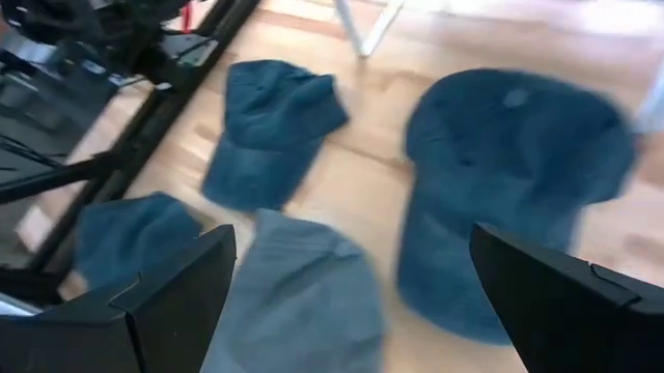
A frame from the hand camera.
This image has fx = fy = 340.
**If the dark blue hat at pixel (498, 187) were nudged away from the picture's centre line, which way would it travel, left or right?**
right

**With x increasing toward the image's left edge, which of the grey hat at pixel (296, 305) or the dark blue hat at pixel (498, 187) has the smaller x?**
the dark blue hat

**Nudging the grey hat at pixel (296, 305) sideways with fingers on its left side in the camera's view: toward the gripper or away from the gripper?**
toward the gripper

